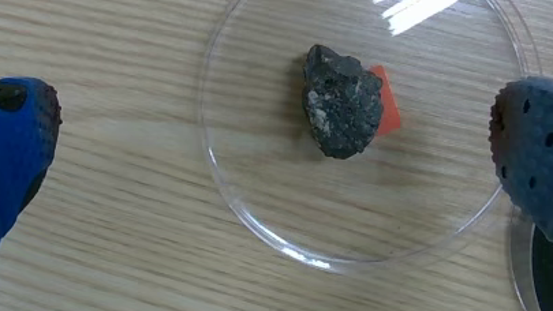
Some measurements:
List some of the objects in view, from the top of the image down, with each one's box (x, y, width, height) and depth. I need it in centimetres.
1. dark gray rock: [303, 45, 81, 115], 13.9 cm
2. orange paper piece: [370, 65, 30, 71], 15.8 cm

